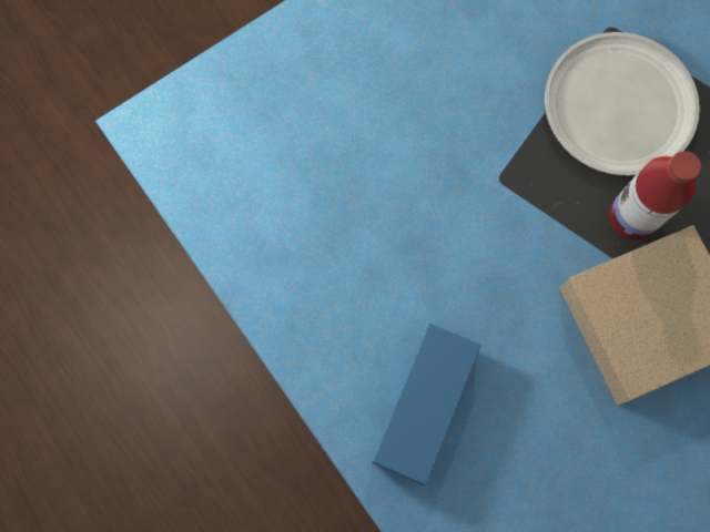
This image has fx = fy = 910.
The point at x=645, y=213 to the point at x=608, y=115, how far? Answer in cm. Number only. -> 17.3
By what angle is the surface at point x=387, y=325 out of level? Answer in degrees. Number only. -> 0
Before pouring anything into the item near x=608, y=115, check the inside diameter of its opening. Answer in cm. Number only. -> 17.7
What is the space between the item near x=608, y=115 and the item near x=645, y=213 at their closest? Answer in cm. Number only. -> 1.6
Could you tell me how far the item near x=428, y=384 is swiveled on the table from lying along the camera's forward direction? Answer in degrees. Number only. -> 23
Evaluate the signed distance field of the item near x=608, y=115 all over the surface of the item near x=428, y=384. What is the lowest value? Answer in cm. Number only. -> 25.9
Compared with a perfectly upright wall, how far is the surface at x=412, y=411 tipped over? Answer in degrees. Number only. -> 90
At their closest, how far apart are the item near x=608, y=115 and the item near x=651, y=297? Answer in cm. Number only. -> 8.2
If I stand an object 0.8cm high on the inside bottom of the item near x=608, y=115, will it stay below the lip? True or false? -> True.
